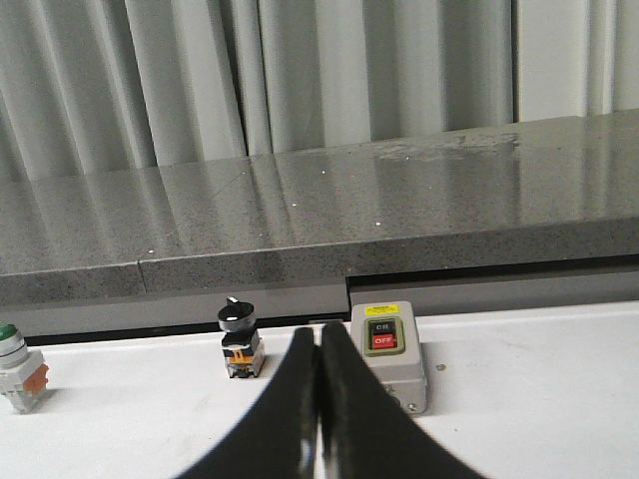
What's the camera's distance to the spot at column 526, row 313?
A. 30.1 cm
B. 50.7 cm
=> B.
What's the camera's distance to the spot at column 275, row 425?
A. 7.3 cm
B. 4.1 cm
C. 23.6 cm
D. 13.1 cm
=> A.
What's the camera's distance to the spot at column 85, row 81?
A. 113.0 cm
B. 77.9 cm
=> A.
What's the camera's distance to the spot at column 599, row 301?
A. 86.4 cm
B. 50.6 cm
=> B.
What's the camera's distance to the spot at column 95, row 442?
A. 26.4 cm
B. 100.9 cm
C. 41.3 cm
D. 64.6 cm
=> C.
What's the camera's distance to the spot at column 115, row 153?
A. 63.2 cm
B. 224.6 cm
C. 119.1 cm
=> C.
